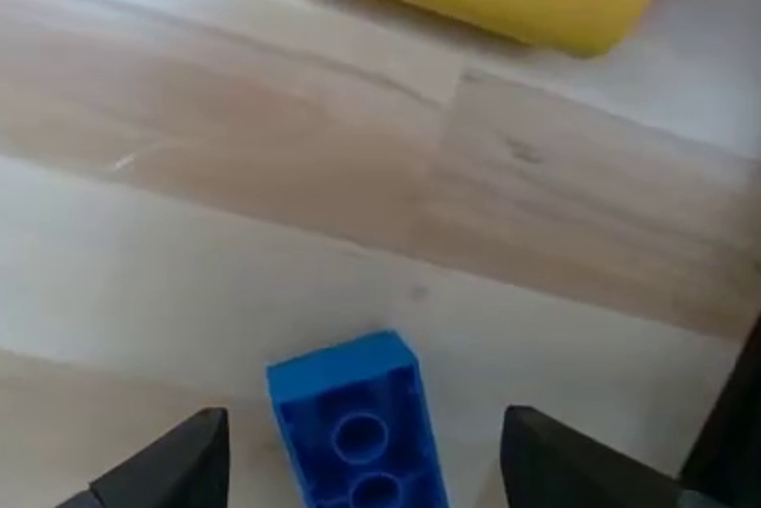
If a box is put right beside the blue block at pixel (346,392) on its right-hand side in the picture, is it horizontally closer to the yellow block at pixel (566,8) than the blue block at pixel (346,392) is?
=> Yes.
One person says the blue block at pixel (346,392) is left of the yellow block at pixel (566,8) in the camera view; another says right. Which word did the mistaken person use: left or right?
=> Right.
If the photo were a map with north at the top, would the yellow block at pixel (566,8) be south of the blue block at pixel (346,392)?
=> No.
